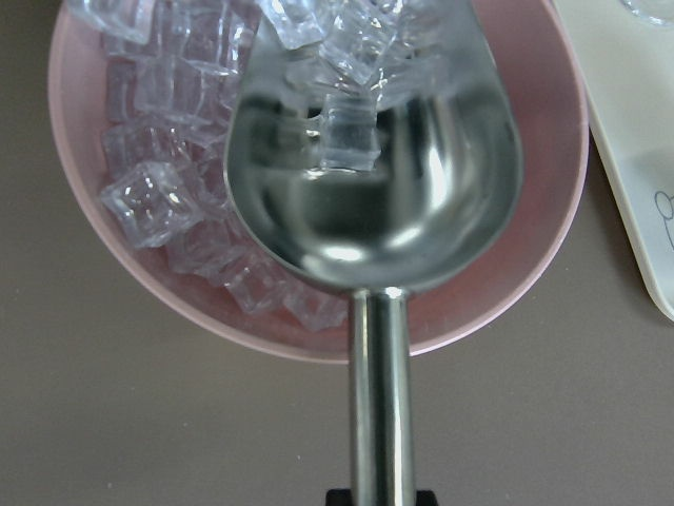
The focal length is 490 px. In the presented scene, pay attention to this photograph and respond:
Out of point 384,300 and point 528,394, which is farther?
point 528,394

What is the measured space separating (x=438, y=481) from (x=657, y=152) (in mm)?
254

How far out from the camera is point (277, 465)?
240 mm

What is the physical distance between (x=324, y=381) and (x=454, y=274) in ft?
0.41

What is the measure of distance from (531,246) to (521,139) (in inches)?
2.18

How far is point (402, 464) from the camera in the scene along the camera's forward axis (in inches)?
4.19

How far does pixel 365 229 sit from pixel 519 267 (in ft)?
0.27

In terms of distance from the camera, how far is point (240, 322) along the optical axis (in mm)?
162

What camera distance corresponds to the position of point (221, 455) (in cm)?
23.6

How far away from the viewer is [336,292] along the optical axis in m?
0.14

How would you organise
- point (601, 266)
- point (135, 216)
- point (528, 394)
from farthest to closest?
1. point (601, 266)
2. point (528, 394)
3. point (135, 216)

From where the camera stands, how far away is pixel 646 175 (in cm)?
31.5

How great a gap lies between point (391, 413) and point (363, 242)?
52 mm

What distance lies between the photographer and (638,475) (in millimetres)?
280

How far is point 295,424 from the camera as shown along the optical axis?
0.806 feet

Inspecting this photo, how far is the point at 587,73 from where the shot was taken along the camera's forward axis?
0.32 meters

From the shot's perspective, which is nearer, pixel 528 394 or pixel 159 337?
pixel 159 337

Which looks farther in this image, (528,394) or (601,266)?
(601,266)

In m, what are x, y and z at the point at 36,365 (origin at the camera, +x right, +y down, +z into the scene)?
(-0.140, 0.053, 0.226)

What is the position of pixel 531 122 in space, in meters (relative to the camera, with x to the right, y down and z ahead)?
(0.086, -0.057, 0.217)

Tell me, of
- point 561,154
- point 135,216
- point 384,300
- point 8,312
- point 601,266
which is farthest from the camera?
point 601,266

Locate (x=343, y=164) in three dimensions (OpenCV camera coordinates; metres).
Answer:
(0.002, -0.026, 0.149)

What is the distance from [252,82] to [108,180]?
6.6cm
